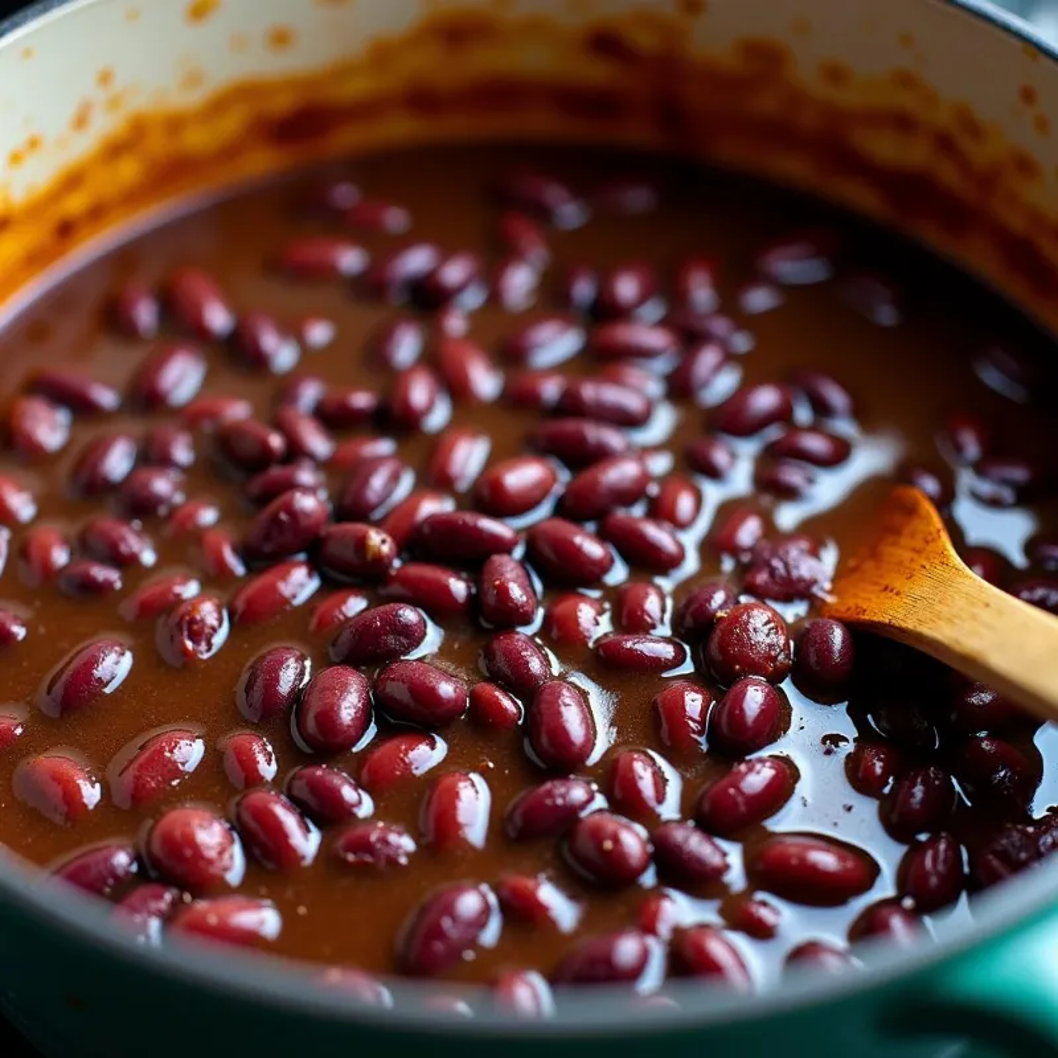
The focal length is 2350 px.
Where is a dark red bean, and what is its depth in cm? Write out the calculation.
Location: (811, 869)
Edges: (750, 862), (877, 876)
Span in pixels = sqrt((877 - 750)**2 + (876 - 862)**2) = 128 px
Real span ~ 1.7 cm
Depth = focal length * real span / span in pixels = 2350 * 1.7 / 128 = 31.2 cm
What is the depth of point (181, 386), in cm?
38.7
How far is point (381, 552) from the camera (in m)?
0.35
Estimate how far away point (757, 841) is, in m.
0.32
